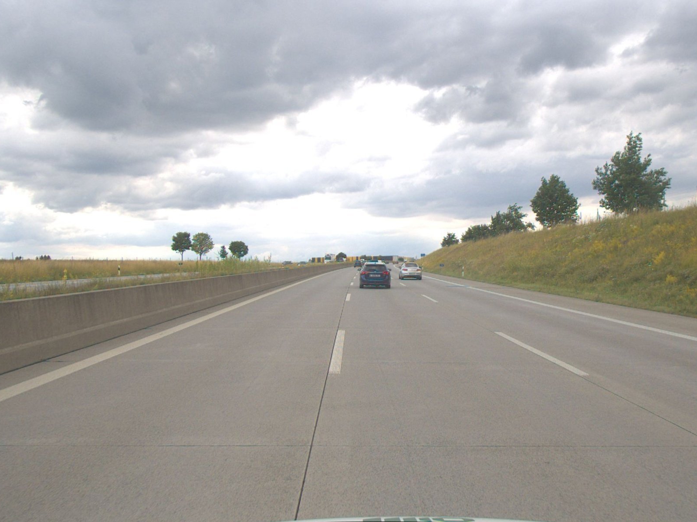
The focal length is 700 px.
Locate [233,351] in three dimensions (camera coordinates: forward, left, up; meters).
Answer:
(11.90, 1.92, -1.45)

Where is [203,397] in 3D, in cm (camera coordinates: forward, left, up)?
(793, 161, -145)

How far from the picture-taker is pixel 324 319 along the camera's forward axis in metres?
18.5

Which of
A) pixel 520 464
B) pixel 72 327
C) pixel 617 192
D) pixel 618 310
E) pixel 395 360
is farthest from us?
pixel 617 192

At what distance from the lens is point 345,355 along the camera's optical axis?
37.5 feet

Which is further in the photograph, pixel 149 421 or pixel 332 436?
pixel 149 421

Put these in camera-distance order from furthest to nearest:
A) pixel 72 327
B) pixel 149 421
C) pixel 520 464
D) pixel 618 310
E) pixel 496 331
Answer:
pixel 618 310, pixel 496 331, pixel 72 327, pixel 149 421, pixel 520 464

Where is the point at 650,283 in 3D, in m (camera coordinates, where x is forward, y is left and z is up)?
(31.69, -13.87, -1.01)

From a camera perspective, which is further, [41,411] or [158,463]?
[41,411]

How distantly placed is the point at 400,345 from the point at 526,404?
532 centimetres

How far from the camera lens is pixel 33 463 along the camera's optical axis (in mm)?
5378

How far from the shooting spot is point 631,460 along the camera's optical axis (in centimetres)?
539

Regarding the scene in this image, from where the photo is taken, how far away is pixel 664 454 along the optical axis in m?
5.49

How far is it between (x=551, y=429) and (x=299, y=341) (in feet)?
25.4

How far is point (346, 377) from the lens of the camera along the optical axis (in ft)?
30.3

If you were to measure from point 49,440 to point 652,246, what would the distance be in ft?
134

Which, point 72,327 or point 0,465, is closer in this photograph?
point 0,465

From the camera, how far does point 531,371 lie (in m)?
9.71

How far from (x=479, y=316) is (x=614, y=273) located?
74.2 feet

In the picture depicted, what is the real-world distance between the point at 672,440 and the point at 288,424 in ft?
11.2

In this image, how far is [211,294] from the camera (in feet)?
77.1

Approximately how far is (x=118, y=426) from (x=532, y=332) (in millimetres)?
10626

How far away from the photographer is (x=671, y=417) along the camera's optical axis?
6.83 m
